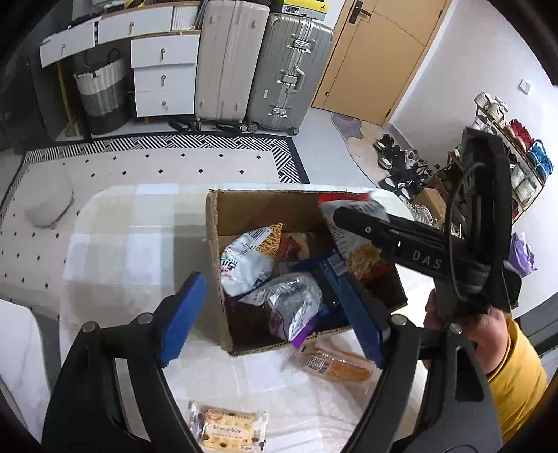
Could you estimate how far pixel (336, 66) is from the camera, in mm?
Maybe 1380 mm.
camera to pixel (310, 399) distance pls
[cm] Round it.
I'd estimate 21 cm.
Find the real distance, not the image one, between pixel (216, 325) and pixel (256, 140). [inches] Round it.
44 in
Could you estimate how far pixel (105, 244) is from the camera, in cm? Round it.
That's 26 cm.
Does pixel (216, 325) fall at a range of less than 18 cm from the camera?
No.
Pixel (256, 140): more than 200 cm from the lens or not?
No.
